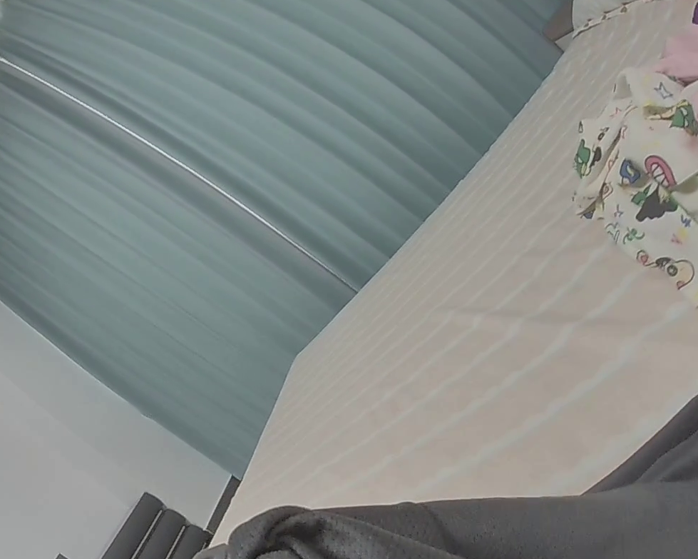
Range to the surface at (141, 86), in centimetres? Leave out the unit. 146.4
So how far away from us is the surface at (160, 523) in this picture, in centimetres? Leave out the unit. 170.1
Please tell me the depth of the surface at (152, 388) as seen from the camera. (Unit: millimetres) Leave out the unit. 2085
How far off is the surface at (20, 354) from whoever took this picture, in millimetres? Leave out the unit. 1772
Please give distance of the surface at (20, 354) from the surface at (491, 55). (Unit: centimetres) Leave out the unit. 304.9
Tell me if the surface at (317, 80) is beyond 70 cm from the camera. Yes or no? Yes
